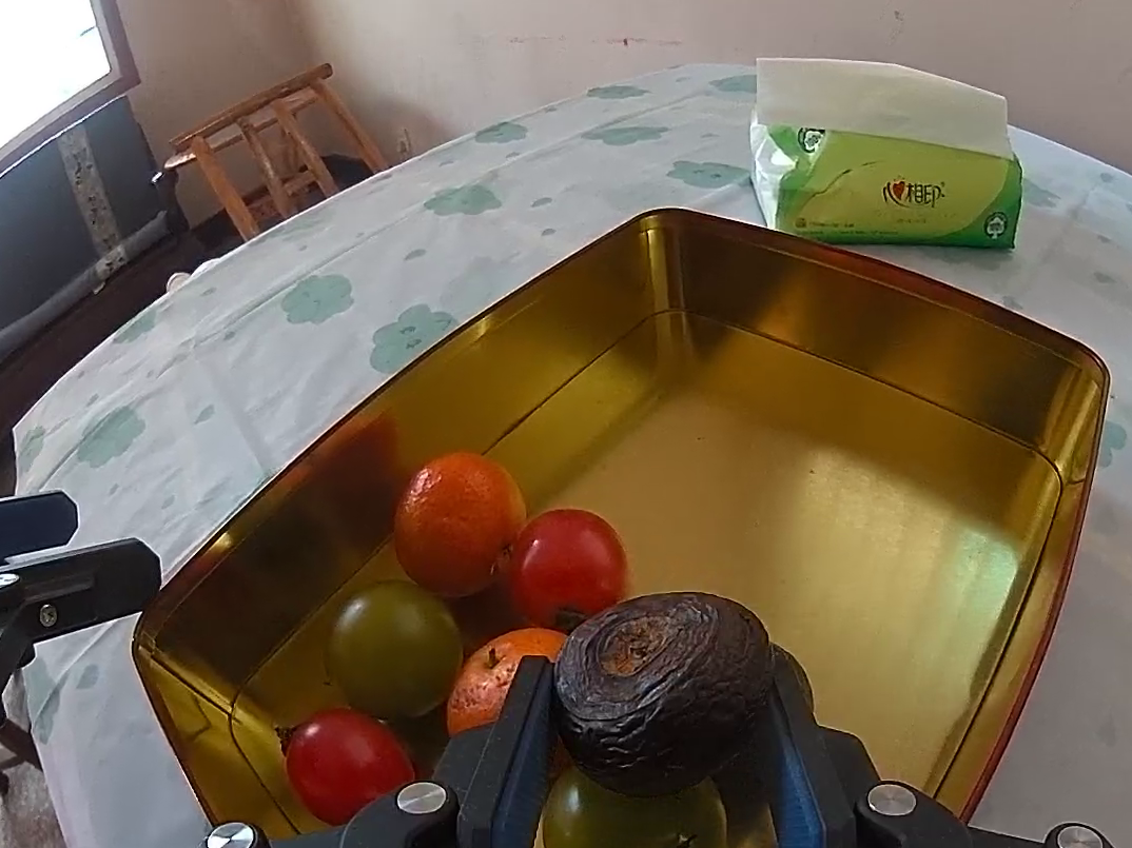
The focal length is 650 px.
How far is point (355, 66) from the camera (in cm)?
166.8
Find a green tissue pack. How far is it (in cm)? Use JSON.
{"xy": [882, 174], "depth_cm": 26.3}
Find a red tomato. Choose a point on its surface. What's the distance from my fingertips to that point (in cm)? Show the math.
Where the fingertips would meet: pixel (656, 685), depth ≈ 12.9 cm
Red tomato: pixel (568, 564), depth ≈ 15.7 cm
Ahead = object depth - fingertip depth = 15.7 - 12.9 = 2.8 cm
Right of the fingertips ≈ -2.1 cm
Down from the fingertips ≈ -2.3 cm
Distance = √(ahead² + right² + down²) = √(2.8² + (-2.1)² + (-2.3)²) = 4.2 cm
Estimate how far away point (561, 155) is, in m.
0.423
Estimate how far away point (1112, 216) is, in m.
0.322
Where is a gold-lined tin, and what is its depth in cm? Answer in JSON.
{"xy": [861, 469], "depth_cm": 20.2}
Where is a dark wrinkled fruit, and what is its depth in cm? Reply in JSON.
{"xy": [650, 669], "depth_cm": 10.4}
